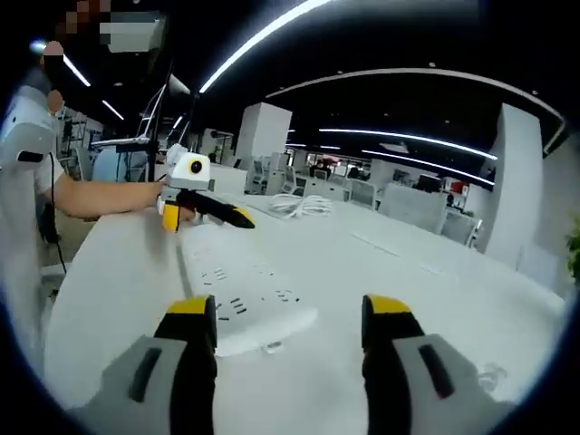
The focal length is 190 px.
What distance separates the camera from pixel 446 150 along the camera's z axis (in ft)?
12.124

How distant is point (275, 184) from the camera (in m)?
3.993

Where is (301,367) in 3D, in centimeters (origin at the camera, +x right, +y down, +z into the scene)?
(0.9, 12.0, 11.5)

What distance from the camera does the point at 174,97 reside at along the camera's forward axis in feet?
3.812

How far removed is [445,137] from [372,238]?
4992mm

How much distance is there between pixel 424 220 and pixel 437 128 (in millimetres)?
3898

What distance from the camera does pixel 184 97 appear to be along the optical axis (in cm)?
132.0

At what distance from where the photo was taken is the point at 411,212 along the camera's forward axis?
1080mm

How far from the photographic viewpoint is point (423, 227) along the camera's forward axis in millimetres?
1007

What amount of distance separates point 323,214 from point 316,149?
5085mm

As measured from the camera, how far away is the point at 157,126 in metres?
0.714

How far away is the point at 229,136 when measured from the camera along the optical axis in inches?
211.00

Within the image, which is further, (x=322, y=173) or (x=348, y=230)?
(x=322, y=173)

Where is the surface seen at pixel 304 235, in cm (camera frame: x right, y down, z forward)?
(3.3, 4.4, 42.2)

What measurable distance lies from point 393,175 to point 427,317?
18.199 ft

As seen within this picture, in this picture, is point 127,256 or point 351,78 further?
point 351,78

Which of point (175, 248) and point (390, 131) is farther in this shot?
point (390, 131)

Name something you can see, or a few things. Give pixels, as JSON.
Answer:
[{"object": "strip", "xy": [241, 291]}]
